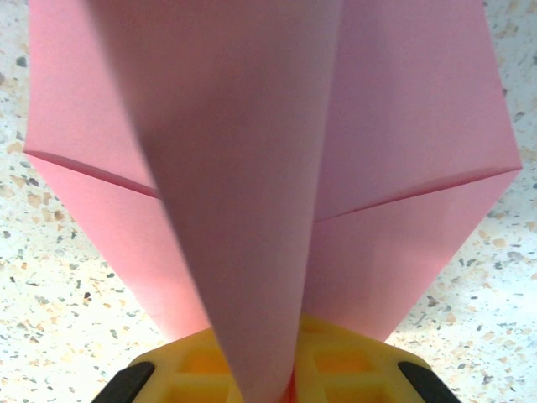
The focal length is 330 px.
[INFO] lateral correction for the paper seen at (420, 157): right
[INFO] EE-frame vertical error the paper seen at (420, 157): 49 mm up
